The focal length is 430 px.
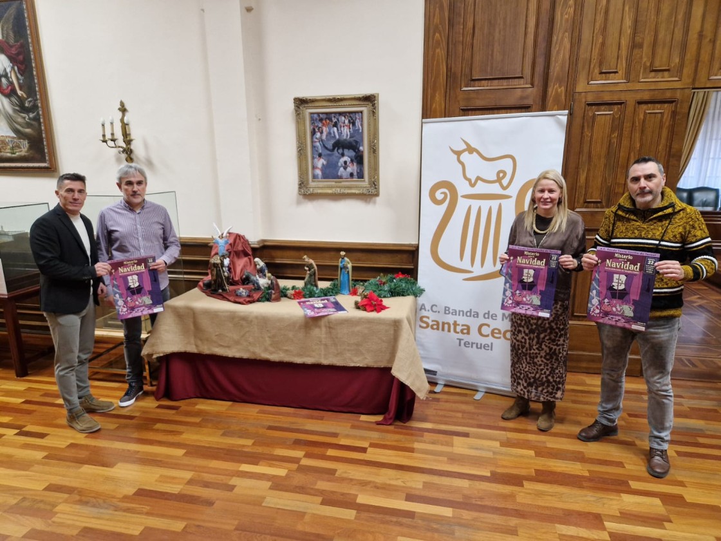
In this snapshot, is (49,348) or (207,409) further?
(49,348)

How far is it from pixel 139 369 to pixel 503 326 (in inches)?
101

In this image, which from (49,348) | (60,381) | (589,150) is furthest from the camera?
(49,348)

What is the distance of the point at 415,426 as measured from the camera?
268cm

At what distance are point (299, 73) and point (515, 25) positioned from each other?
1.62 meters

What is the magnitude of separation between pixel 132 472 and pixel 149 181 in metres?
2.47

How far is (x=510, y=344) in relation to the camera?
113 inches

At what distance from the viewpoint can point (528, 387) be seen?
2678 millimetres

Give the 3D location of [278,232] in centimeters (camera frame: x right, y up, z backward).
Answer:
(-72, 33, -372)

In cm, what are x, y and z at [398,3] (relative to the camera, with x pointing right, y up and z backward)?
(28, 196, -312)

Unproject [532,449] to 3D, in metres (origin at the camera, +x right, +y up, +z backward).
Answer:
(0.99, -1.03, -2.45)

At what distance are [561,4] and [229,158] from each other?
2651 millimetres

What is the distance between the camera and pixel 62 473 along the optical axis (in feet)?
7.45

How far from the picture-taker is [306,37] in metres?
3.31

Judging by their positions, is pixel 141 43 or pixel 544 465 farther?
pixel 141 43

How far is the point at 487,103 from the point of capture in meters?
3.13

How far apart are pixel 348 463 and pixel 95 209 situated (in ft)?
8.79

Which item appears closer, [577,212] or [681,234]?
[681,234]

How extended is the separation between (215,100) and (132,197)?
118cm

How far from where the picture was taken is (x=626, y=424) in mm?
2697

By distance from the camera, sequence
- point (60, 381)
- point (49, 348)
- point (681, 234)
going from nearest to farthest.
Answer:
point (681, 234), point (60, 381), point (49, 348)

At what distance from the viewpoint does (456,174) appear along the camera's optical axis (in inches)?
117

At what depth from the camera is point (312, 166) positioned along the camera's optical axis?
352 cm
